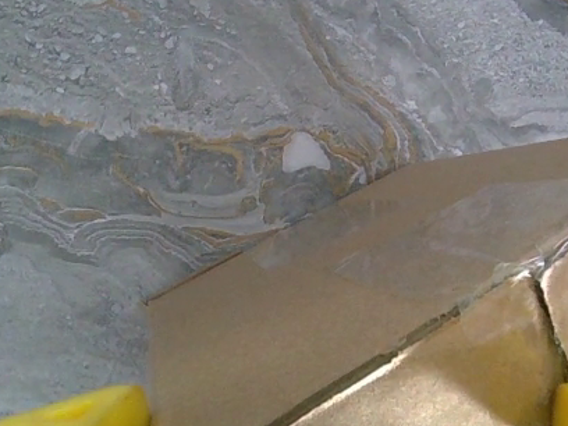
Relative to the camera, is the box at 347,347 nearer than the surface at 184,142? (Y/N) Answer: Y
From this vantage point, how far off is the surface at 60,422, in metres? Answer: ~0.080 metres
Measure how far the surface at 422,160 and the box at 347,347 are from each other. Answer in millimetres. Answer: ~180 millimetres
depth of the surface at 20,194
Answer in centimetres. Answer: ~21.9 centimetres
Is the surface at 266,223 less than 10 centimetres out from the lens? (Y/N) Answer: N
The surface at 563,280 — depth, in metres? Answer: ~0.081 metres
